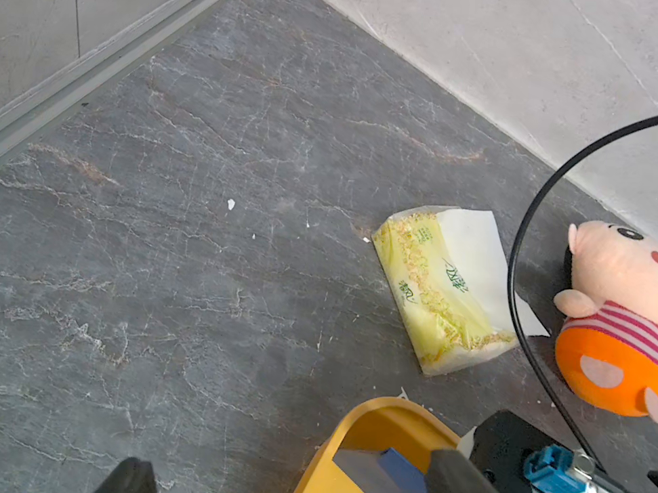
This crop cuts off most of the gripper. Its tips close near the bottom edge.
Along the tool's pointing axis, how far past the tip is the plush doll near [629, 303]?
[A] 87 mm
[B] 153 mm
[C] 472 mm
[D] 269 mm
D
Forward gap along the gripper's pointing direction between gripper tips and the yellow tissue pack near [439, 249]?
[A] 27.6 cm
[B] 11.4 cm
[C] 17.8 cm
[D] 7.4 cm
A
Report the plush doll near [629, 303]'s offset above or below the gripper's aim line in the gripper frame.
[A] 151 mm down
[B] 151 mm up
A
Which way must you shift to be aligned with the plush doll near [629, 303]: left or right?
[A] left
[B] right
B
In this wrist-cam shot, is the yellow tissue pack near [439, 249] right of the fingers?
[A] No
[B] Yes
B
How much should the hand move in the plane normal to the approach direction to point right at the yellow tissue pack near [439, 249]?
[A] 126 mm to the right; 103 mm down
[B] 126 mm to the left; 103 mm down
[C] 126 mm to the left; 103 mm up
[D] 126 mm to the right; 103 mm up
A
